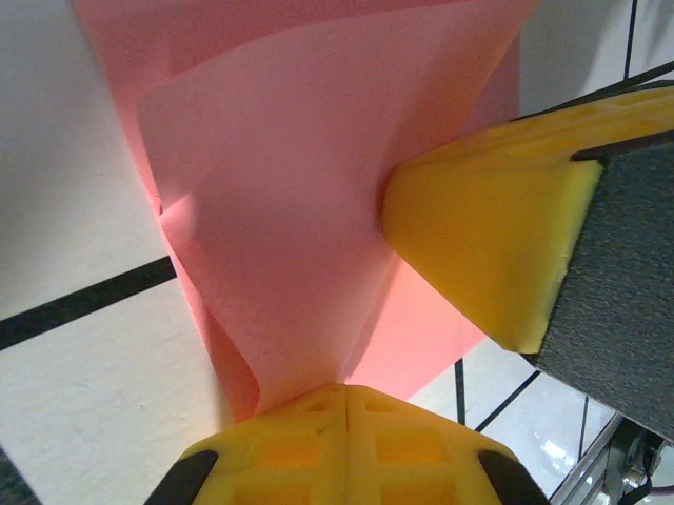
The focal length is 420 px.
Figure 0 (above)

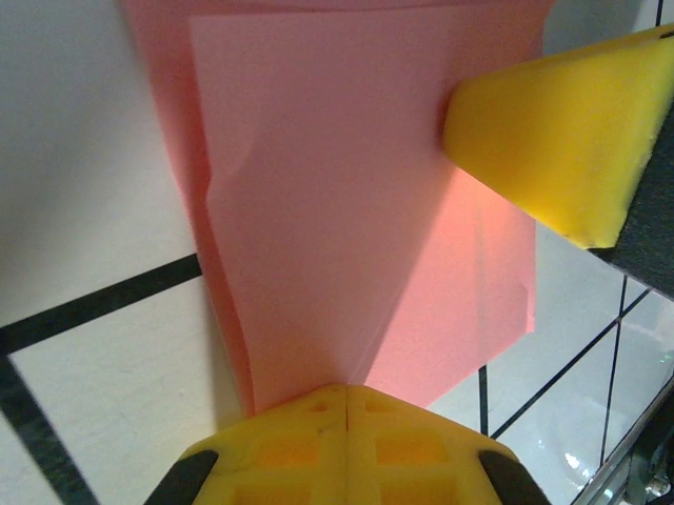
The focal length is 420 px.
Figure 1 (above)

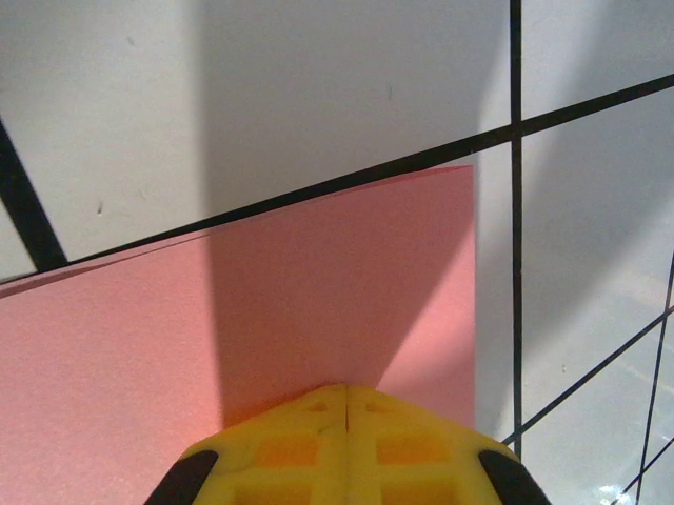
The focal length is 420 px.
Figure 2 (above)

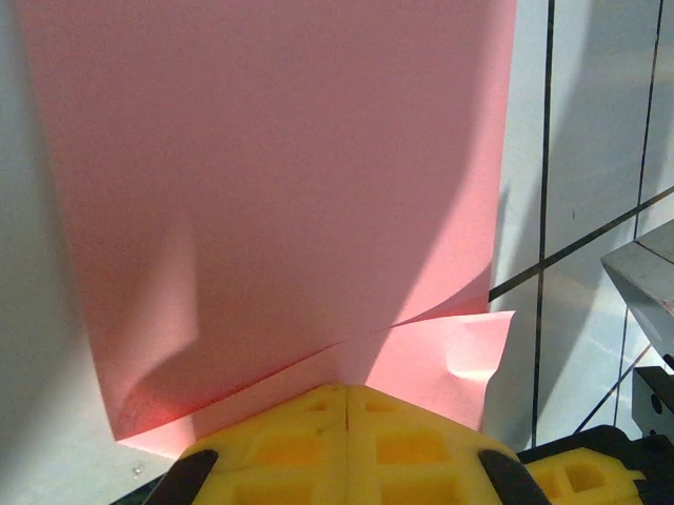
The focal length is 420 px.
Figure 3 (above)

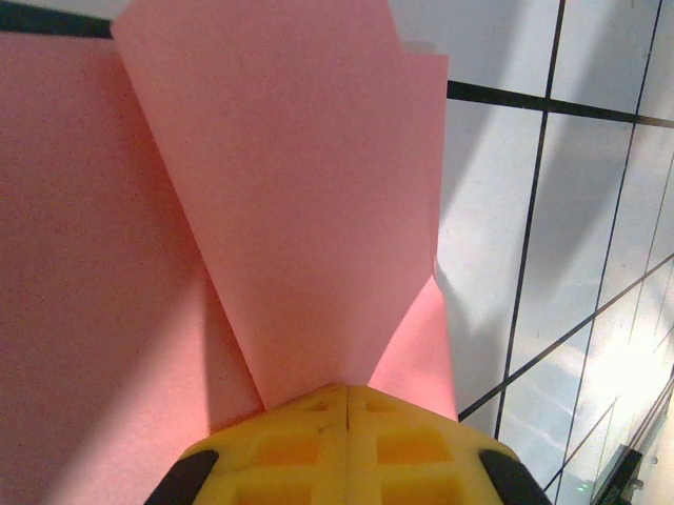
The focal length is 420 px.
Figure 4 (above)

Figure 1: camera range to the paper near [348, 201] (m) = 0.081
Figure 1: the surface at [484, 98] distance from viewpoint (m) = 0.080
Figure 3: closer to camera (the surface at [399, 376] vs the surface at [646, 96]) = surface at [399, 376]
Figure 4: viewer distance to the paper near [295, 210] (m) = 0.074
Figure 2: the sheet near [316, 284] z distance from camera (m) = 0.080
